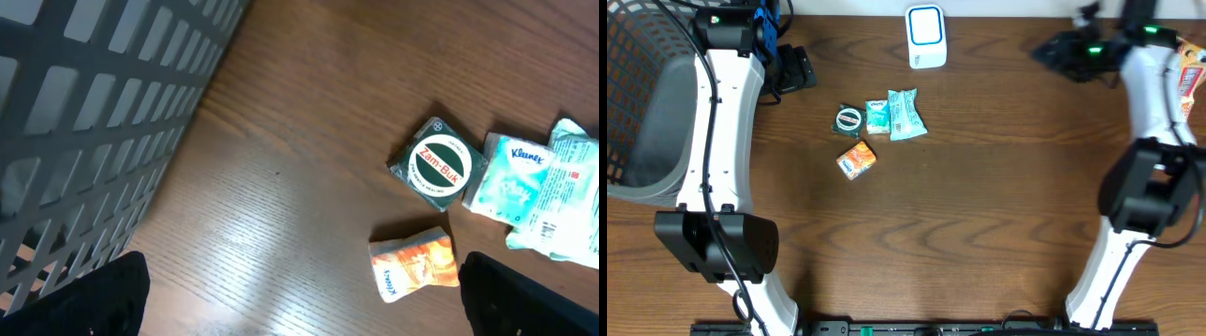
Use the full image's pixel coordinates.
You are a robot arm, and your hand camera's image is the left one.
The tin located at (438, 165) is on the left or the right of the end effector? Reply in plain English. The answer is right.
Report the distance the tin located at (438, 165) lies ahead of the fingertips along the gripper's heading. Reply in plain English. 18.4 cm more.
